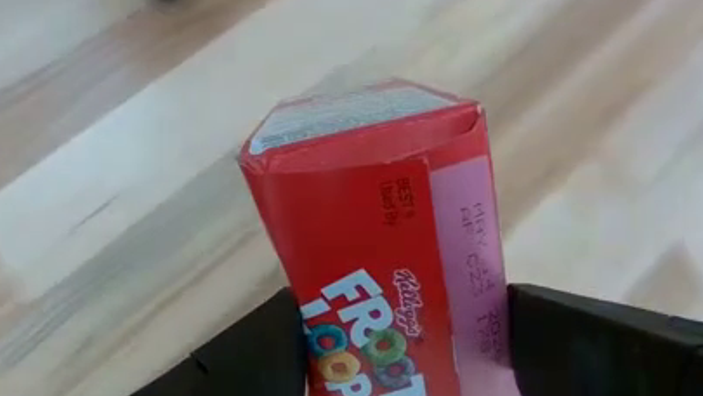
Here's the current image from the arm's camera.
1. hey which is further back, the spot at (167, 58) or the spot at (365, 162)
the spot at (167, 58)
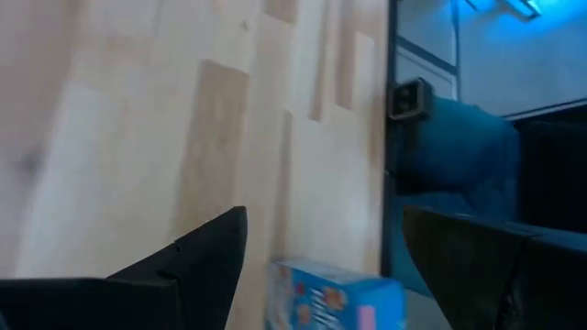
2. hey which is further back, the spot at (32, 120) or the spot at (365, 48)
the spot at (365, 48)
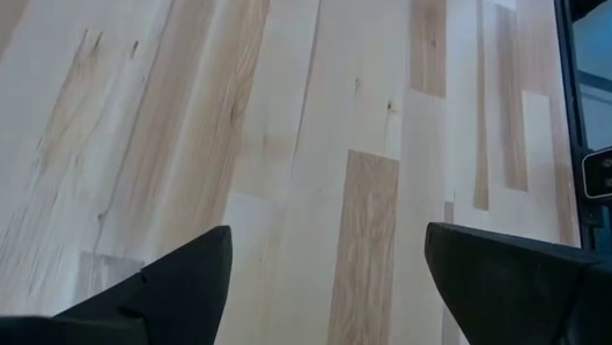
3. hey which is further back, the spot at (378, 342) or the spot at (447, 45)
the spot at (447, 45)
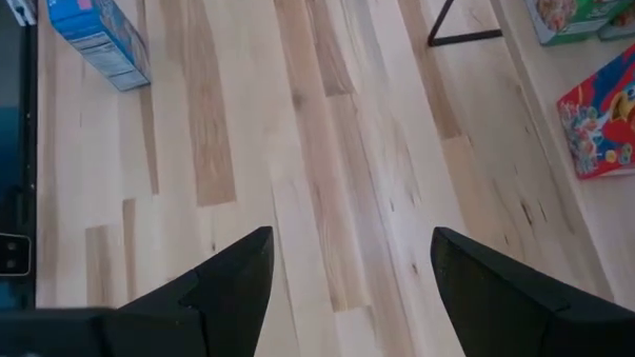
4. hey which is further back, the spot at (213, 260) or the spot at (162, 199)
the spot at (162, 199)
